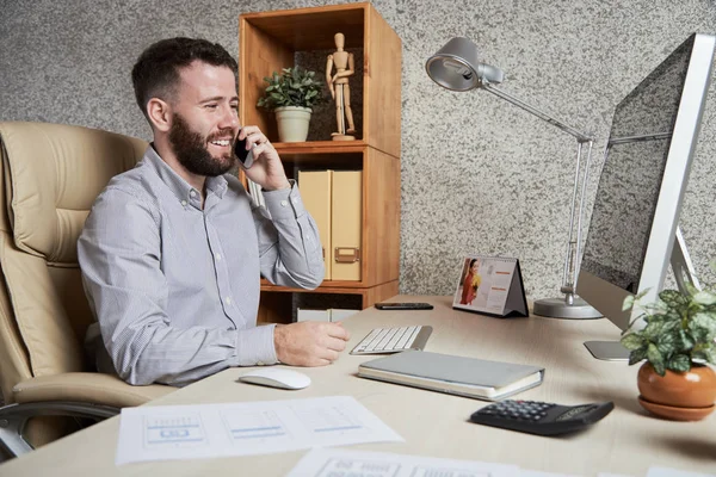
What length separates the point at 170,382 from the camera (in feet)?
3.39

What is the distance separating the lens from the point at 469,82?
1.43 metres

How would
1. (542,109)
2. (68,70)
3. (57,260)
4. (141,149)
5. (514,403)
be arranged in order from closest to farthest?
(514,403) → (57,260) → (141,149) → (542,109) → (68,70)

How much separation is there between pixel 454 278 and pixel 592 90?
0.68 meters

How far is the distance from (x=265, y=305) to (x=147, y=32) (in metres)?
1.07

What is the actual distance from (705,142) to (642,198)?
92cm

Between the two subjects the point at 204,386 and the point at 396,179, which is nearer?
the point at 204,386

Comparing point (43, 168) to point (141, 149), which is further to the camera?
point (141, 149)

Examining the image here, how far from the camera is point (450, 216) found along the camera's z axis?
1.90 m

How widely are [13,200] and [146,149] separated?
15.5 inches

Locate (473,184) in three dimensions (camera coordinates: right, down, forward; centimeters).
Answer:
(35, -16, 188)

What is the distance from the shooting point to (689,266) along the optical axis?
3.35ft

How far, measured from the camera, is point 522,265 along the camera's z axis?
1840 millimetres

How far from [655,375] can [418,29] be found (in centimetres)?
145

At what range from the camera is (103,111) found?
2223 millimetres

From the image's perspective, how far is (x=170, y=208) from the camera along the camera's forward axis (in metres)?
1.27

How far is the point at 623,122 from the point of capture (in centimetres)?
121

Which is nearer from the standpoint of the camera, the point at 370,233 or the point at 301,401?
the point at 301,401

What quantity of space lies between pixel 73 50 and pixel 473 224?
5.13ft

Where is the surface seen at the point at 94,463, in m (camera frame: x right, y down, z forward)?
(-0.25, 0.22, 0.59)

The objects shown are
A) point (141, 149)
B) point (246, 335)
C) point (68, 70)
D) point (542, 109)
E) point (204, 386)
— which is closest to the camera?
point (204, 386)

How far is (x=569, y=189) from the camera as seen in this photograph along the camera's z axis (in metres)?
1.79

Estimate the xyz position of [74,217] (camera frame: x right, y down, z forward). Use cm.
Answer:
(-59, -4, 129)
